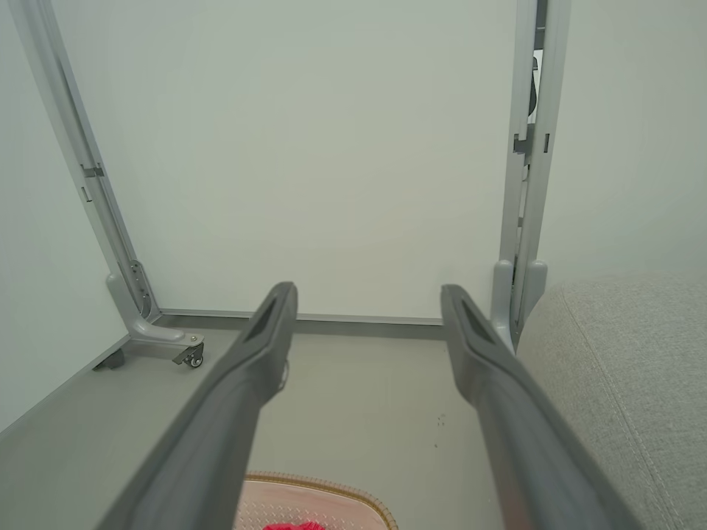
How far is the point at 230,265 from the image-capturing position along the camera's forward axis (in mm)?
947

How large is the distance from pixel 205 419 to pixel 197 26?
2.860 ft

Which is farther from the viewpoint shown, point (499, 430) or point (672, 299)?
point (672, 299)

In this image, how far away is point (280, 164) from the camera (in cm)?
80.4

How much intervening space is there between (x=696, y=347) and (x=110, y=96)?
1.108 metres

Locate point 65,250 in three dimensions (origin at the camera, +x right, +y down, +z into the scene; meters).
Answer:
(-0.631, -0.031, 0.777)

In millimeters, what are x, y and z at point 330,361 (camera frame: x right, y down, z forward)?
(-57, 239, 892)

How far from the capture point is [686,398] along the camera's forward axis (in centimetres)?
28.5

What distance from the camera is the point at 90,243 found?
0.834 m

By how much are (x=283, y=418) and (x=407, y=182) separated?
558 millimetres

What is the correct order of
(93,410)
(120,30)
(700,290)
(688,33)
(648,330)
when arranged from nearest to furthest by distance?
(648,330) < (700,290) < (688,33) < (120,30) < (93,410)

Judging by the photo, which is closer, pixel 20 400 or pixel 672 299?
pixel 672 299

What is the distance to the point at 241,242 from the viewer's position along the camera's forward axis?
910mm

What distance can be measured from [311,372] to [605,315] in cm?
63.2

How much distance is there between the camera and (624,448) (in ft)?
0.925

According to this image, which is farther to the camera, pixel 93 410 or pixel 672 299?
pixel 93 410

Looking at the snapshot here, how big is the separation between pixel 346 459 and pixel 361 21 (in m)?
0.801

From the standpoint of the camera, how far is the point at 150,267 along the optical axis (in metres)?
1.004

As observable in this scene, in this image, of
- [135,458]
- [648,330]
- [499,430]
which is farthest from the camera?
[135,458]

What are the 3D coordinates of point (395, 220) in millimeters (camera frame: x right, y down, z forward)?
(94, -99, 803)

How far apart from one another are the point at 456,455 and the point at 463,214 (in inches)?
18.37

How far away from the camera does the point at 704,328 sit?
13.54 inches

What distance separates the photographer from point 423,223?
2.603ft
